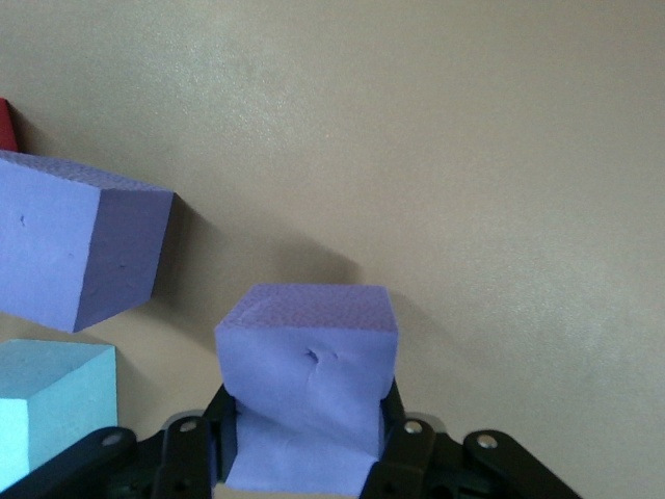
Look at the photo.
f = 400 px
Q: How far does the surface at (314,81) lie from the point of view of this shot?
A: 195 millimeters
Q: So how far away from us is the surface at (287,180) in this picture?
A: 203 millimeters
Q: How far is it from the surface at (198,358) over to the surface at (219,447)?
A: 105 millimeters
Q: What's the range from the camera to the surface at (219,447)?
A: 122 millimeters
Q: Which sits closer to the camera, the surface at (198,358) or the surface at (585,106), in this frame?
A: The surface at (585,106)
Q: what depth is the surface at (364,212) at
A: 203 millimeters
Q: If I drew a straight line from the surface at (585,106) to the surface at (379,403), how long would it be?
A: 169 millimeters
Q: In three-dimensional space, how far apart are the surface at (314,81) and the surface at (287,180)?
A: 49 millimeters
